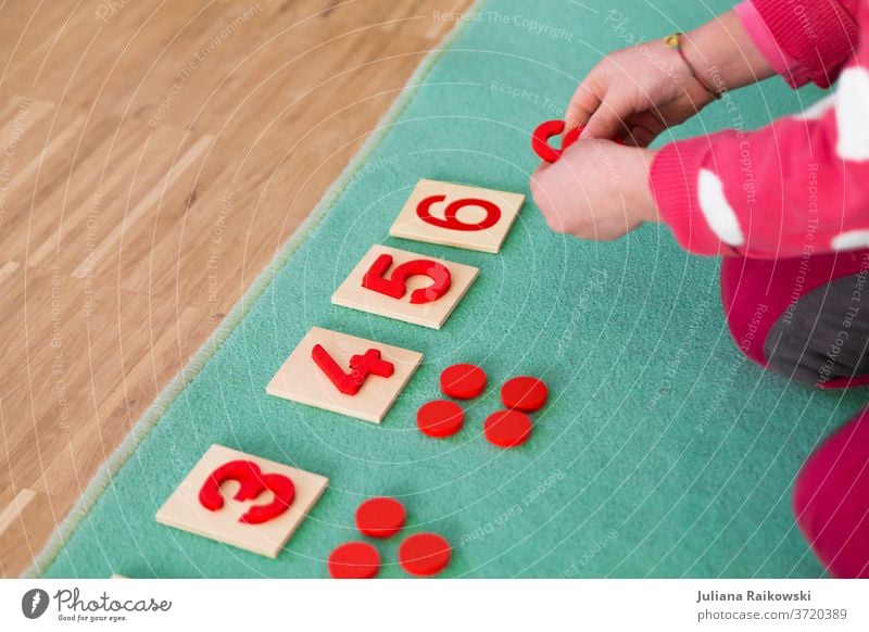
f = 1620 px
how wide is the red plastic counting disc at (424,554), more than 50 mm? no
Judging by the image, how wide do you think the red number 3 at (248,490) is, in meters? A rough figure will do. Approximately 0.03 m.
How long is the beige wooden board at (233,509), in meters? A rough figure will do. About 0.09 m, I think.
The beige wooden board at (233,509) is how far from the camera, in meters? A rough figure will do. 0.91 m, roughly.
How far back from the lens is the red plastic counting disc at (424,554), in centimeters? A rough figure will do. Around 89 cm.
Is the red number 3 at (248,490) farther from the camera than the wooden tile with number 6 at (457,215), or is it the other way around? The farther one is the wooden tile with number 6.
